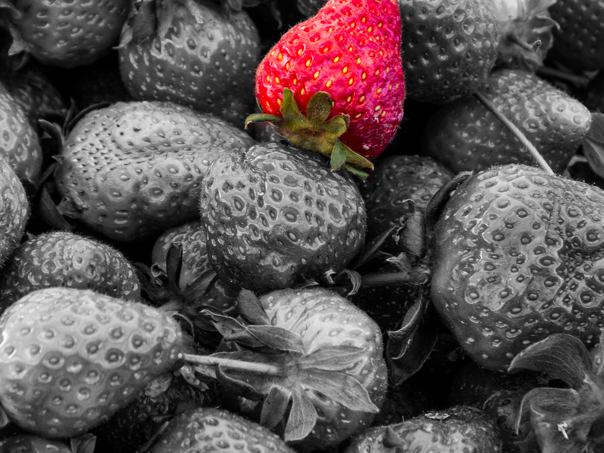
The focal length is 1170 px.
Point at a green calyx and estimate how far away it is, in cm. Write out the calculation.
Pixel: (316, 131)
Edge pixels: (254, 113), (372, 167)
Span in the image = √((372 - 254)² + (167 - 113)²) = 130 px
Physical span ≈ 2.8 cm
Distance = focal length · physical span / span in the image = 1170 · 2.8 / 130 = 25.2 cm
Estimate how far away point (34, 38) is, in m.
0.304
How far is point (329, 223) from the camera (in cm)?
24.8
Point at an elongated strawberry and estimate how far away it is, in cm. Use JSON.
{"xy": [340, 78], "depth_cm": 25.1}
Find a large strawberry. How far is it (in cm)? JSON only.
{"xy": [74, 358], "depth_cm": 21.5}
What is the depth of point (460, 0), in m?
0.276
